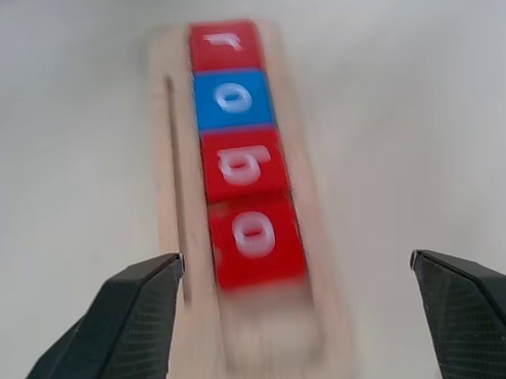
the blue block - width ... 3.2cm
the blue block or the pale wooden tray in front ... The pale wooden tray
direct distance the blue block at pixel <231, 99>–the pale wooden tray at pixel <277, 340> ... 10.5cm
